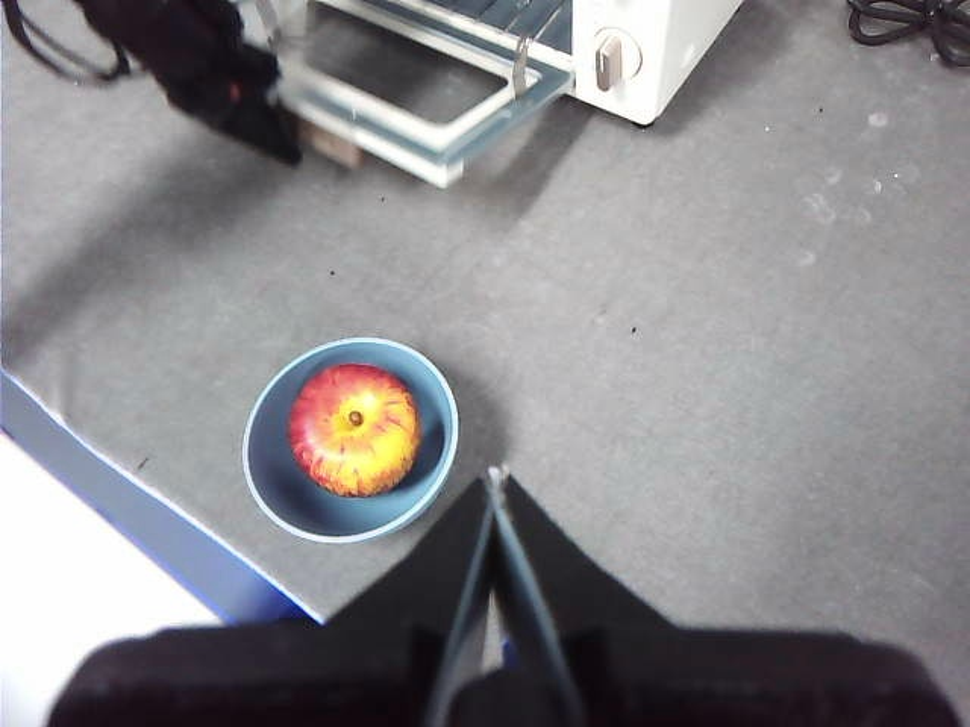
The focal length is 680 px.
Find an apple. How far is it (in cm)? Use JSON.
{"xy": [355, 424], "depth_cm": 37.8}
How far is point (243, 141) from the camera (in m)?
0.472
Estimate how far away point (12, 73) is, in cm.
61.9
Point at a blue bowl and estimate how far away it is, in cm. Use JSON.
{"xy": [308, 511], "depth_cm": 39.1}
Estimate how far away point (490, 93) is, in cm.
56.0
